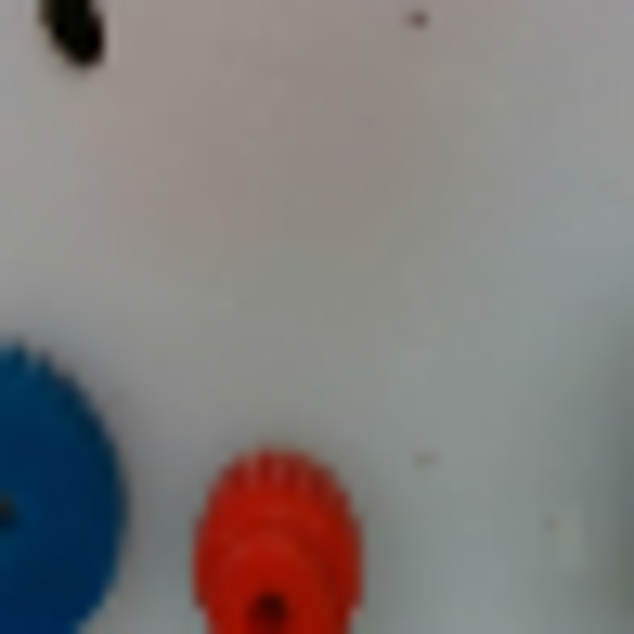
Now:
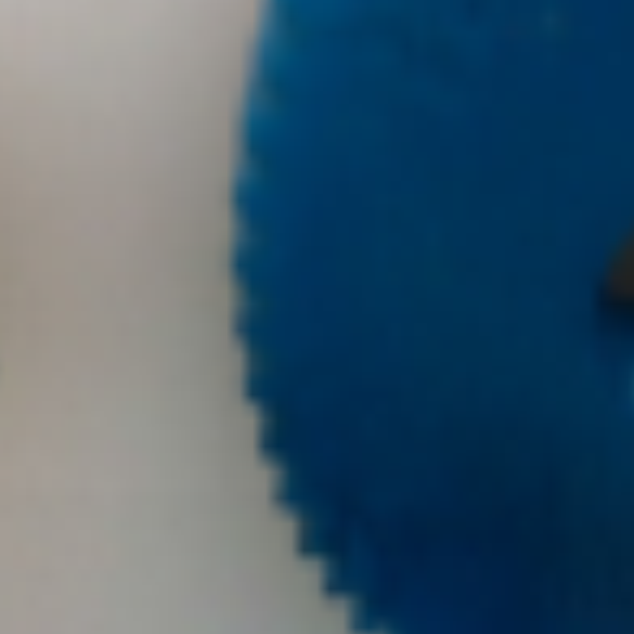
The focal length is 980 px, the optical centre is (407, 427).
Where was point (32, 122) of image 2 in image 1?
out of view
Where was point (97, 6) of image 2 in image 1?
out of view
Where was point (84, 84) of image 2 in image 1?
out of view
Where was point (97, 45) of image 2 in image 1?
out of view
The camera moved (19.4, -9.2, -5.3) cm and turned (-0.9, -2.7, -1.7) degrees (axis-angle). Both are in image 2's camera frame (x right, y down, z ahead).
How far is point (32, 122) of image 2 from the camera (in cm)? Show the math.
Same point in image 1: out of view, so can't triangulate
Depth by eye ≈ 28.9 cm
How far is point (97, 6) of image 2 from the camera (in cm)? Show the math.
Same point in image 1: out of view, so can't triangulate
Depth by eye ≈ 27.3 cm
